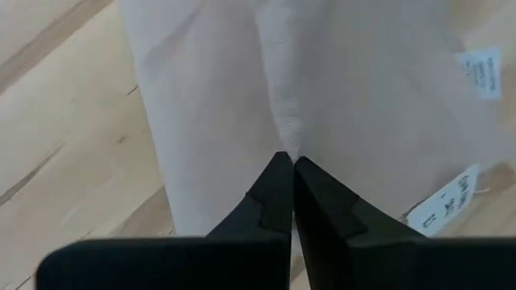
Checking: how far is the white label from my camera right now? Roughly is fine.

6 in.

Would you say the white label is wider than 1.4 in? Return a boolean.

False

